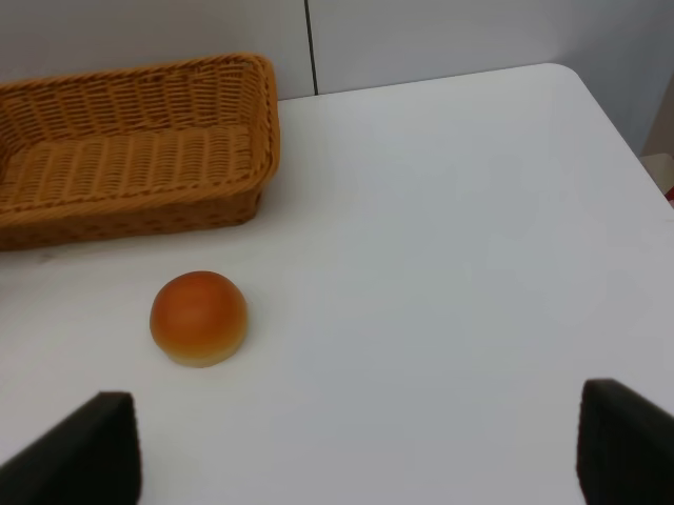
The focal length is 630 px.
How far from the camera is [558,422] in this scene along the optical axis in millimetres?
397

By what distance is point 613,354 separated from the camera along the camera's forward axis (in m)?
0.426

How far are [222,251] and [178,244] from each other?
0.040 m

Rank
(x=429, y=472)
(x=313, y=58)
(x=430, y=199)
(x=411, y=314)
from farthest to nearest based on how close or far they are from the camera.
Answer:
1. (x=313, y=58)
2. (x=430, y=199)
3. (x=411, y=314)
4. (x=429, y=472)

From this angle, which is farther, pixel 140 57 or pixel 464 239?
pixel 140 57

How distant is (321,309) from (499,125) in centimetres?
26.8

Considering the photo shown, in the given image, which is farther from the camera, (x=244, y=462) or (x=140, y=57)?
(x=140, y=57)

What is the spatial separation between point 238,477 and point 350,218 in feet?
0.766

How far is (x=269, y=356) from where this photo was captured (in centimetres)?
44.9

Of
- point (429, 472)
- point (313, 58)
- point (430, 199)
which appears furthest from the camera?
point (313, 58)

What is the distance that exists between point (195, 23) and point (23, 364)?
0.331 m

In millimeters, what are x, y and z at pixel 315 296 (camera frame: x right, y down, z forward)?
(-15, 30, 483)

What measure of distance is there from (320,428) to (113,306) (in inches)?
7.72

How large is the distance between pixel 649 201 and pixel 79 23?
514 millimetres

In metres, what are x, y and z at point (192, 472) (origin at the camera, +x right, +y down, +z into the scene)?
(-0.089, 0.134, 0.396)

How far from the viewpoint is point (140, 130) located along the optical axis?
24.76 inches

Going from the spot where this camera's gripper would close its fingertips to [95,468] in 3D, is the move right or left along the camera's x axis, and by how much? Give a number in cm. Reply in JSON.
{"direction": "left", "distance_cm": 4.5}

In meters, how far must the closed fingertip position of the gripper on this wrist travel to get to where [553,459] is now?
0.304

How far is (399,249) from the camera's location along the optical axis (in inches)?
20.00

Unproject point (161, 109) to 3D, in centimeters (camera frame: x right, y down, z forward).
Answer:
(-16.8, -14.2, 61.5)

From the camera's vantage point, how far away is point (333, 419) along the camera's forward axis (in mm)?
412

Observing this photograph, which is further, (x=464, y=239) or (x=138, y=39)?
(x=138, y=39)

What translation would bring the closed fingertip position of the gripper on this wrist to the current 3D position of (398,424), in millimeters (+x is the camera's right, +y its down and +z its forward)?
(35, 76, 286)

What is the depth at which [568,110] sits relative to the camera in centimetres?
61.1

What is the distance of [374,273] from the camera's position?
1.618ft

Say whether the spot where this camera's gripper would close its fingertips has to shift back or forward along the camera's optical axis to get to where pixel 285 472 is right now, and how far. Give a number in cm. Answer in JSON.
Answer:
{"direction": "forward", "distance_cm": 27.1}

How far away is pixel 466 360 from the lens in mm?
433
